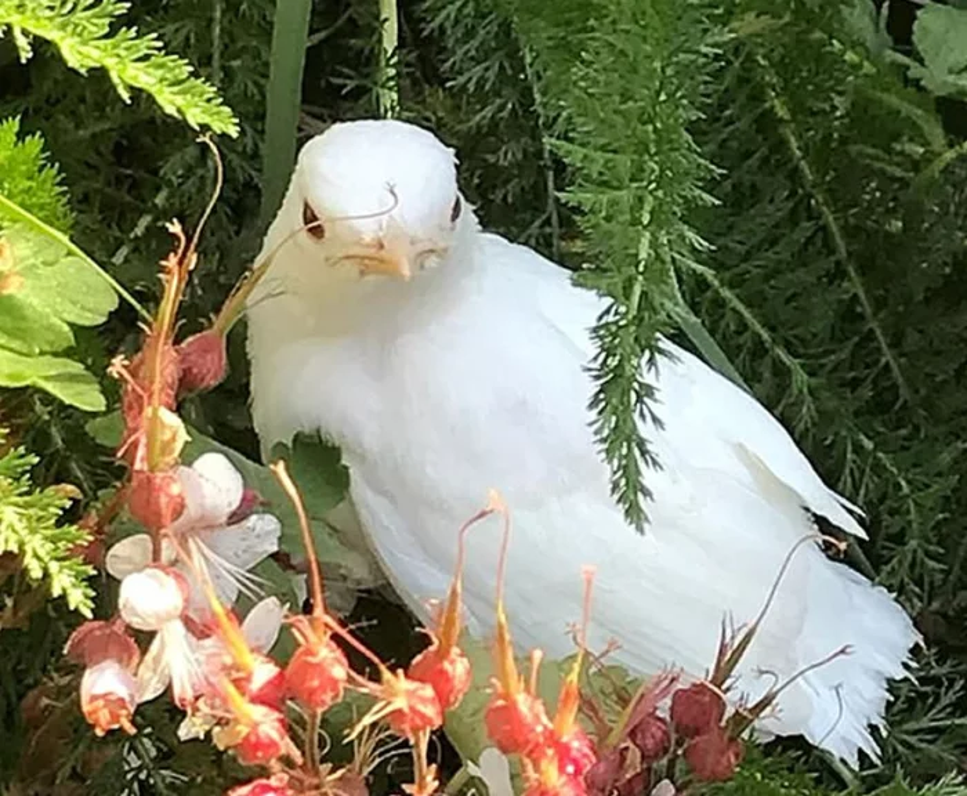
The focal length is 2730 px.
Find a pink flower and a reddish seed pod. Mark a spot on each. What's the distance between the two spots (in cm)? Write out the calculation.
Pink flower: at (206, 536), depth ~ 36.8 cm
Reddish seed pod: at (317, 675), depth ~ 33.8 cm
Offset across the image ~ 2.3 cm
Depth offset = 36.8 - 33.8 = 3.0 cm
Total distance = sqrt(offset across the image**2 + depth offset**2) = sqrt(2.3**2 + 3.0**2) = 3.8 cm
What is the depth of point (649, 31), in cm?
40.0
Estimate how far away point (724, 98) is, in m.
0.489
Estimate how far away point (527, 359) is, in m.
0.469
